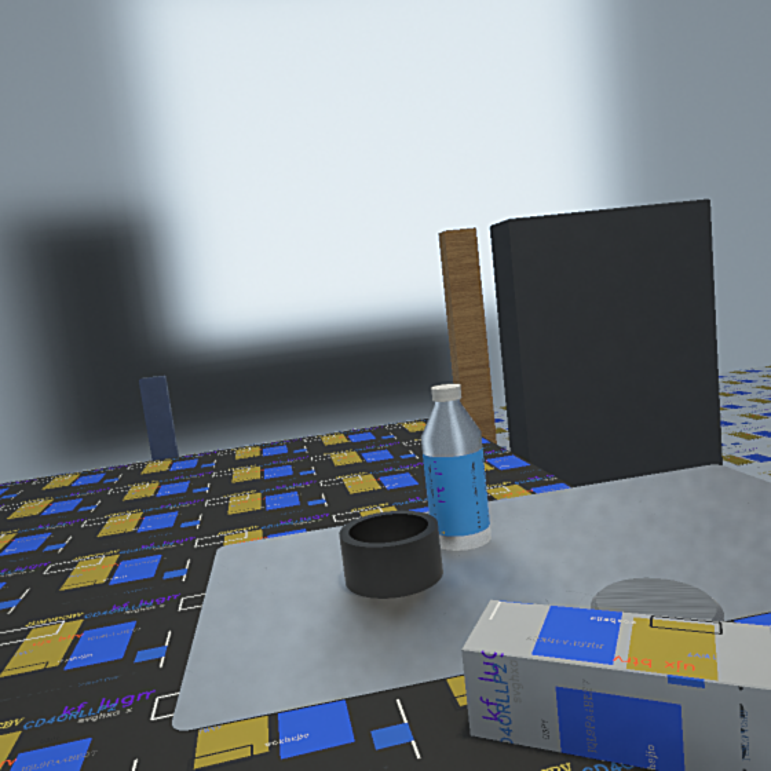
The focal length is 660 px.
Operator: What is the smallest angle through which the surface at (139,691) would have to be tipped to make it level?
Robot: 0 deg
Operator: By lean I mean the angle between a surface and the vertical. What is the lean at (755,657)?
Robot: 90 deg
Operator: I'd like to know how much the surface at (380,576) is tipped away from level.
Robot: 90 deg
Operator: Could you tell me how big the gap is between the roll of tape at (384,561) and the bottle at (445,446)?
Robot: 0.025 meters
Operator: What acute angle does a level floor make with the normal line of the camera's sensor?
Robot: 8 deg
